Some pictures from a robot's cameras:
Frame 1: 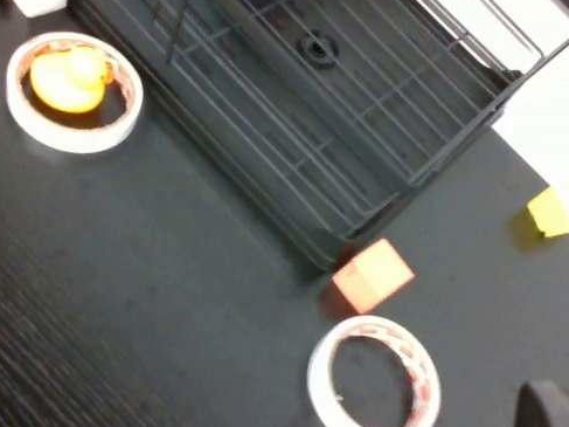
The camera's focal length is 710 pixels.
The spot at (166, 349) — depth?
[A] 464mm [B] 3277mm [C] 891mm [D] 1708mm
A

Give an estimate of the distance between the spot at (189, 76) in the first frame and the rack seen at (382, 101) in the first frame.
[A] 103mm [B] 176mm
B

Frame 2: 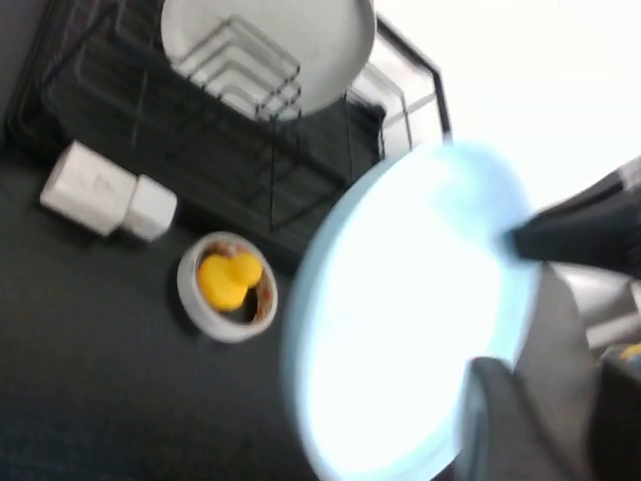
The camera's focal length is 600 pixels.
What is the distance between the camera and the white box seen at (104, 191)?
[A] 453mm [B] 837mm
A

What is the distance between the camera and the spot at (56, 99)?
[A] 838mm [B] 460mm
B

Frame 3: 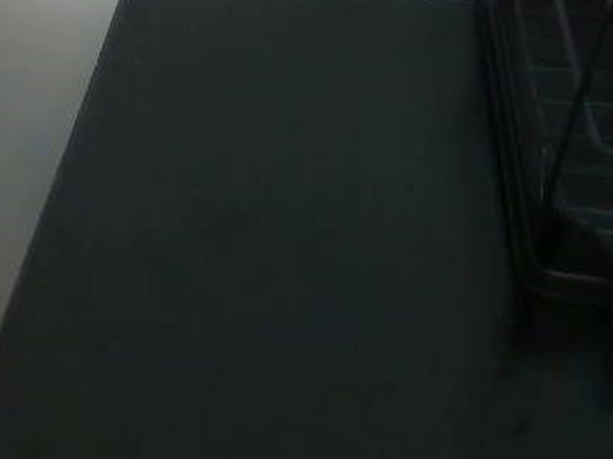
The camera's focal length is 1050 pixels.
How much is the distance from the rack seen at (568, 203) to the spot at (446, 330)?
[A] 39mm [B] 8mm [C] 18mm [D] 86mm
D

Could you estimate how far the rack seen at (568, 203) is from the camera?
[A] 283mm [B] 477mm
B

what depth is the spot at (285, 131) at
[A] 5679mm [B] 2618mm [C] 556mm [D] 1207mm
C

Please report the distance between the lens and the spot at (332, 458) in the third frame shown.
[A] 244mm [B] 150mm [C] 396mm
C

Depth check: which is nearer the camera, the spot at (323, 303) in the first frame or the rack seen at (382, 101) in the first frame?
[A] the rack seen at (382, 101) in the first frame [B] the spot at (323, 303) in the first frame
B

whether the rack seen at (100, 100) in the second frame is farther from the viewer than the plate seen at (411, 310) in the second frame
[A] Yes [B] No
A

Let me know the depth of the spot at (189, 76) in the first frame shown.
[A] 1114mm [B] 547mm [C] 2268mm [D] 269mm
B

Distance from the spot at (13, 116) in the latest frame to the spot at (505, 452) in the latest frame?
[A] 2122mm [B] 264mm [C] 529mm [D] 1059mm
C

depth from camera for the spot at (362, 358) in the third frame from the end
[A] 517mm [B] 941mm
A

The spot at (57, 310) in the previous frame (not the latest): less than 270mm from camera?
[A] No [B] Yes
A

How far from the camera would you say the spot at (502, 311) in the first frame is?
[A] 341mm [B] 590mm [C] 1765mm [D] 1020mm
B

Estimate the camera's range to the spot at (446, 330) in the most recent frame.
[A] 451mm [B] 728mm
A

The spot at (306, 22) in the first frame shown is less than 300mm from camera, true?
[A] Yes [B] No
B

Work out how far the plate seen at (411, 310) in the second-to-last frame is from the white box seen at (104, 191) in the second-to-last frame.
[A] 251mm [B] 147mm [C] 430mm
A

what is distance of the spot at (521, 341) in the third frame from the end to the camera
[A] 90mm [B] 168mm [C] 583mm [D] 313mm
C

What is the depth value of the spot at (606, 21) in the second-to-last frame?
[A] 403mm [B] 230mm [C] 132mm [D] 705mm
D

